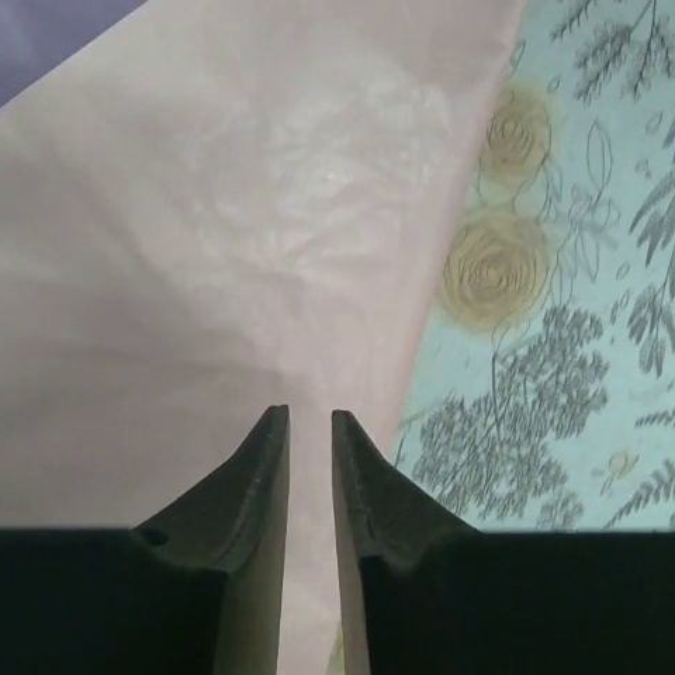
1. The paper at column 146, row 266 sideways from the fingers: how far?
50 millimetres to the left.
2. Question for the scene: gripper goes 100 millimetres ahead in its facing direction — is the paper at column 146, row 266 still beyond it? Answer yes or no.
No.
